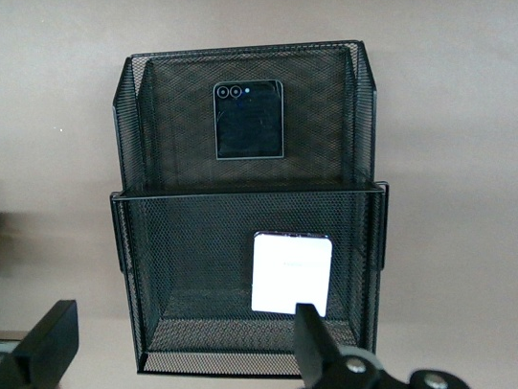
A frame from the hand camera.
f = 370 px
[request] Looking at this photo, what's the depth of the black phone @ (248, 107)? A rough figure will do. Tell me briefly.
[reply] Along the camera's viewing axis, the black phone @ (248, 107) is 0.39 meters out.
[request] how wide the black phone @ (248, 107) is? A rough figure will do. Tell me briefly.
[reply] For the black phone @ (248, 107), the width is 0.07 meters.
